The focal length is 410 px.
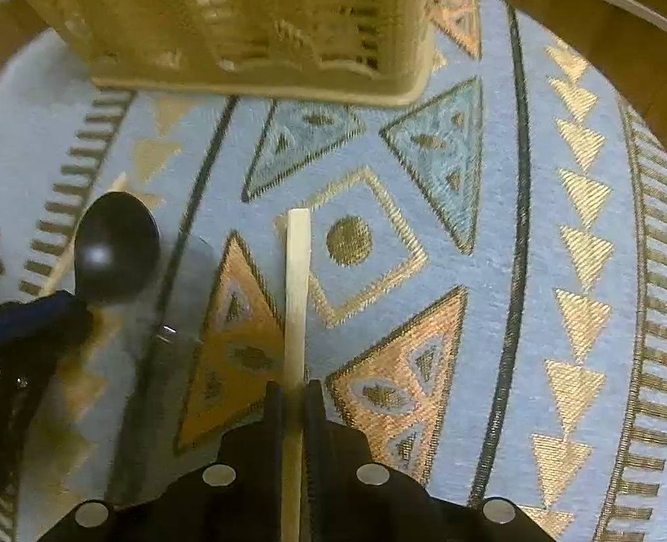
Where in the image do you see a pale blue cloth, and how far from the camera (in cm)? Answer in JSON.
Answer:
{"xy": [525, 264], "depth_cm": 14.2}

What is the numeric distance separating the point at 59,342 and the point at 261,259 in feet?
0.268

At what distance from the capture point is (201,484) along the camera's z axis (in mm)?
73

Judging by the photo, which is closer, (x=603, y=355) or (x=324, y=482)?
(x=324, y=482)

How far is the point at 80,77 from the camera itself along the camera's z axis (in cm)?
19.7

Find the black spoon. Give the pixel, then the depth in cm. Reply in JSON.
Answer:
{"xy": [115, 256], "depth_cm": 13.0}

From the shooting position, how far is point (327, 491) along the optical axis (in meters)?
0.075

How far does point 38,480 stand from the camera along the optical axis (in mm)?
131

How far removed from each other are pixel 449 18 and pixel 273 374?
0.195 metres

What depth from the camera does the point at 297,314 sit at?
0.142 meters

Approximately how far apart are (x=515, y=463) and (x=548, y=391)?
1.11 inches

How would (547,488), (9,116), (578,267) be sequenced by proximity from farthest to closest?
(9,116), (578,267), (547,488)

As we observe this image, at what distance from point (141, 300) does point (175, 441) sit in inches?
2.28

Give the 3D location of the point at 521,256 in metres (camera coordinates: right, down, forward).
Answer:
(0.072, -0.007, 0.143)

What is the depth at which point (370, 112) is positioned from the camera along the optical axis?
16.5cm

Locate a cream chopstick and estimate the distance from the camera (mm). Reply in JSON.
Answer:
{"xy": [295, 291], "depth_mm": 145}

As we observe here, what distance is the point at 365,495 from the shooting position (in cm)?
7.3

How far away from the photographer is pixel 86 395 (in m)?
0.141

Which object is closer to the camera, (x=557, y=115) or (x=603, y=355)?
(x=603, y=355)

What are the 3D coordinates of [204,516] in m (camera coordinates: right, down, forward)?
(-0.024, 0.046, 0.064)
